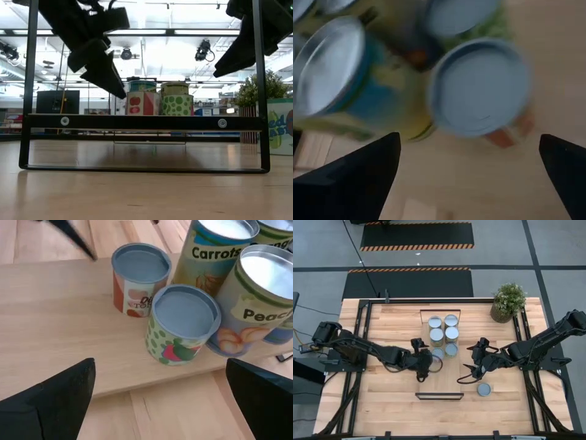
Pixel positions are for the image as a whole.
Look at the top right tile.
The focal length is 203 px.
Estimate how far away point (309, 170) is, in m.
0.304
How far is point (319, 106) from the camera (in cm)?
11.6
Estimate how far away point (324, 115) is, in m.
0.118
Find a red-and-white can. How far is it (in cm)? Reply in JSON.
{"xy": [480, 86], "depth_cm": 12.6}
